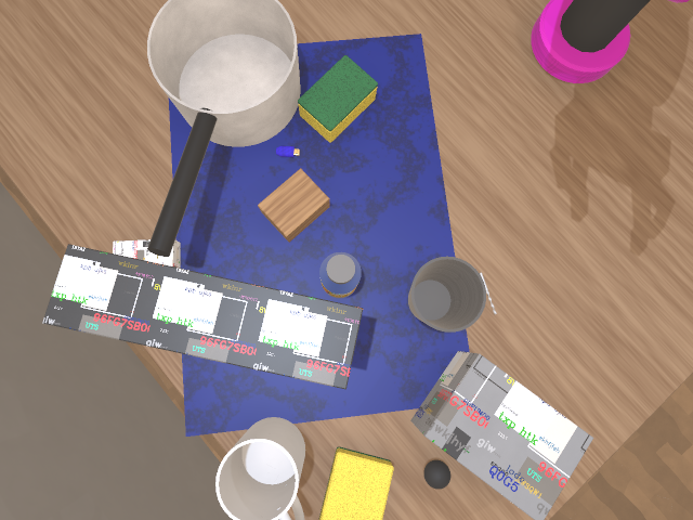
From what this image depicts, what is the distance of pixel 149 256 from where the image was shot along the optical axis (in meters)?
0.538

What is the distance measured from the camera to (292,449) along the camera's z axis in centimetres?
45.1

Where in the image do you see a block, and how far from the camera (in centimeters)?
(295, 205), 54.5 centimeters

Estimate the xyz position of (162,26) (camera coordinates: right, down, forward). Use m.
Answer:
(-0.217, -0.276, 0.531)

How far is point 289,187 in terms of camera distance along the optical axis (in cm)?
54.8

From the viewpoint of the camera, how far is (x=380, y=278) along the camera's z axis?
0.571m

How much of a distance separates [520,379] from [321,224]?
0.315m

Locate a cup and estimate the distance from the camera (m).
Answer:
(447,294), 0.566 m

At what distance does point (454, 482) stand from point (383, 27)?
602 millimetres

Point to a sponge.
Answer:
[337, 98]

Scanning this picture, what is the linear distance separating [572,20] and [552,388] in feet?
1.526

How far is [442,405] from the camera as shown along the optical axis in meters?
0.474

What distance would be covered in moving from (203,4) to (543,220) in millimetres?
509

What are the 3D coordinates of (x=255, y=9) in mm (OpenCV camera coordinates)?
(-115, -315, 564)

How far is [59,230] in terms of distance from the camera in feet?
1.865

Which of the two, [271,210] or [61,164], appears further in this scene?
[61,164]

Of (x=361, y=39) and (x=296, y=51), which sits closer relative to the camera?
(x=296, y=51)

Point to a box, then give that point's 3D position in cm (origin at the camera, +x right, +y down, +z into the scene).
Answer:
[205,316], at (-9.5, 3.8, 30.3)

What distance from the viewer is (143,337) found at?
300 millimetres

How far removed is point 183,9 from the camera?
0.542 m

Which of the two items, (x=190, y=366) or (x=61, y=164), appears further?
(x=61, y=164)
